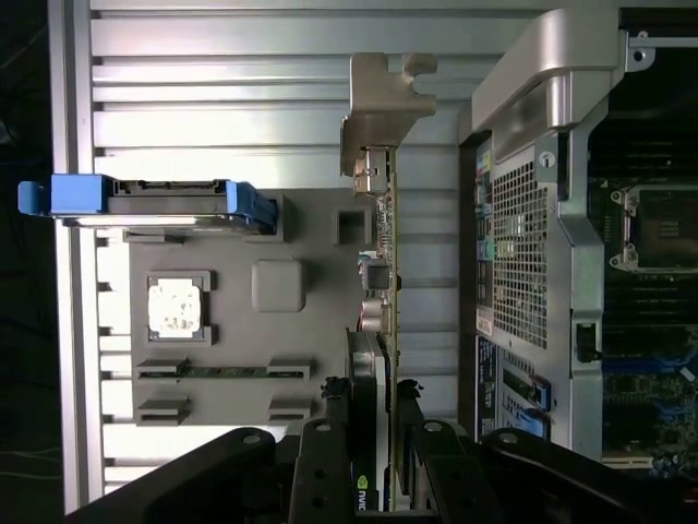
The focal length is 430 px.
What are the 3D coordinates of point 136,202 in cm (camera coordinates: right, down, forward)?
(-11.2, -3.4, 22.6)

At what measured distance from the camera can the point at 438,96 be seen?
1.238ft

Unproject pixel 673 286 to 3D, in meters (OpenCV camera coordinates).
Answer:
(0.280, 0.017, 0.365)

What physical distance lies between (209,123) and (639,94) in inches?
13.43

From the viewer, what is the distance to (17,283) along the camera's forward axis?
122.6 centimetres

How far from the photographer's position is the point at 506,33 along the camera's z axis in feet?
1.228

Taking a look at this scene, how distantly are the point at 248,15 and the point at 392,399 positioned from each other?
371 millimetres

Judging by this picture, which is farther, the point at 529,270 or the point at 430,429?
the point at 529,270

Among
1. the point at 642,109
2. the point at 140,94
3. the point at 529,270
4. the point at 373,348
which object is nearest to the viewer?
the point at 373,348

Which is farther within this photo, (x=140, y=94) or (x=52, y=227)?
(x=52, y=227)

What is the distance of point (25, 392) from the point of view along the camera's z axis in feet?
4.046

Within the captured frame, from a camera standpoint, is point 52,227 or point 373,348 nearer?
point 373,348

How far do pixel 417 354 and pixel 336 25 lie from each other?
29.9 centimetres

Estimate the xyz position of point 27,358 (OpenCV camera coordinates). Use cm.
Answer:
(-92.8, 26.5, 123.0)

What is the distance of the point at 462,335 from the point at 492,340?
4.0 cm

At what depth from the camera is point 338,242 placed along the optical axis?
0.339 m

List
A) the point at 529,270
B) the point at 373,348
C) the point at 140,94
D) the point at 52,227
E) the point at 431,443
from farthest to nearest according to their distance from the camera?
the point at 52,227, the point at 140,94, the point at 529,270, the point at 373,348, the point at 431,443

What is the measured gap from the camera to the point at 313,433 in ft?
0.345

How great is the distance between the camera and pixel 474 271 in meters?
0.367

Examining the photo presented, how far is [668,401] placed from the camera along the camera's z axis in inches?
14.56

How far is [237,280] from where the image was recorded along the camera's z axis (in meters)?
0.376

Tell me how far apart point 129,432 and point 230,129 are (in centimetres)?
29.0

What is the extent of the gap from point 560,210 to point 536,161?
29mm
